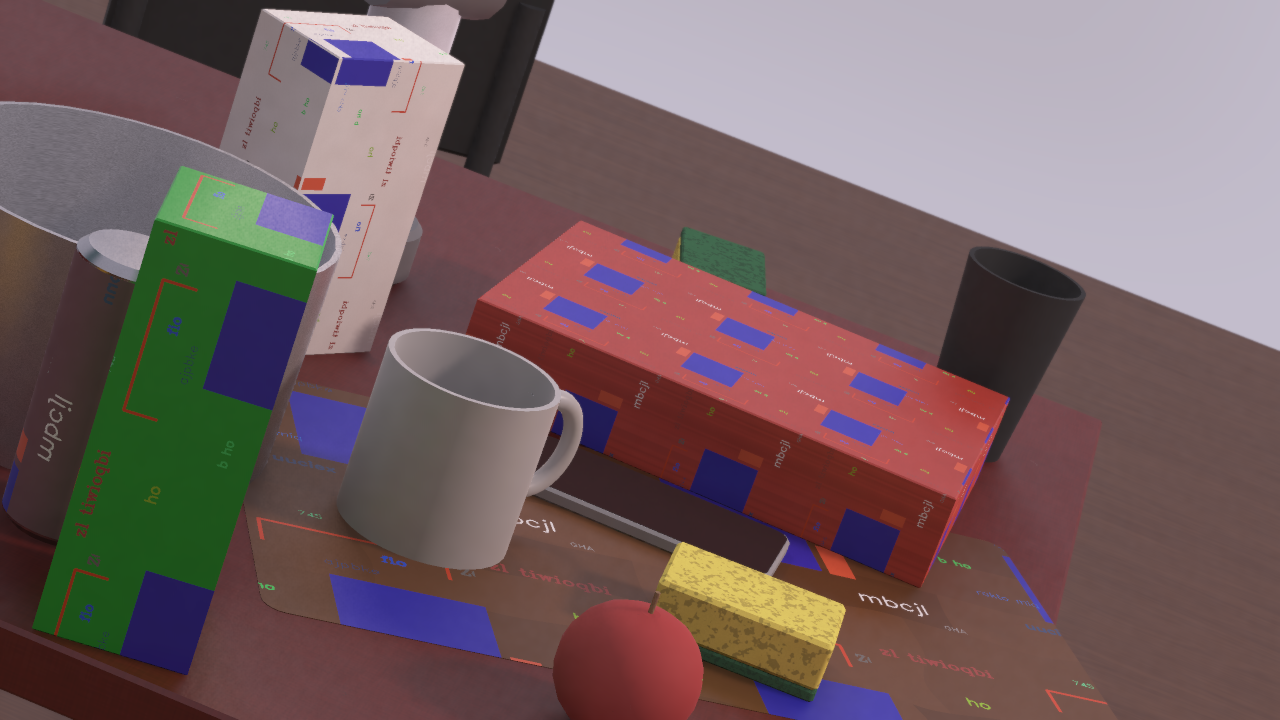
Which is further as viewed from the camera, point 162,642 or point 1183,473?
point 1183,473

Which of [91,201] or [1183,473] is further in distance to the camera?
[1183,473]

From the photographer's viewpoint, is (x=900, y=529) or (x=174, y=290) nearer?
(x=174, y=290)

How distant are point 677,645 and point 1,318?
1.108ft

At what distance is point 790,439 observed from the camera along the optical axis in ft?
5.36

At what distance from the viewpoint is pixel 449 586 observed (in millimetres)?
1444

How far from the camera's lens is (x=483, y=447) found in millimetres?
1440

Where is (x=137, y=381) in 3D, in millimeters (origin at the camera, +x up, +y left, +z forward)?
(-9, 201, 1233)

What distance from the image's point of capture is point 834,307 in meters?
5.34

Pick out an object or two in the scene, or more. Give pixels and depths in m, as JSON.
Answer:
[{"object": "cup", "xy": [1008, 328], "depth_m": 1.821}, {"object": "box", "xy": [182, 419], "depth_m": 1.238}]

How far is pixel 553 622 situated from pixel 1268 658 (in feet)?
10.45

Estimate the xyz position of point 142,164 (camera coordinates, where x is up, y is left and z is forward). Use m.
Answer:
(0.098, 0.250, 1.552)

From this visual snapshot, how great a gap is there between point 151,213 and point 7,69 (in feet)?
1.36

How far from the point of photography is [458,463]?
144.1 cm

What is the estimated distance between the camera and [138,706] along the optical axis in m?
1.26

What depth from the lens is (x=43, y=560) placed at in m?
1.33

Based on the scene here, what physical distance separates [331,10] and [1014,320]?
1.37m

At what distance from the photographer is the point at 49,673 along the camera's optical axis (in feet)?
4.16
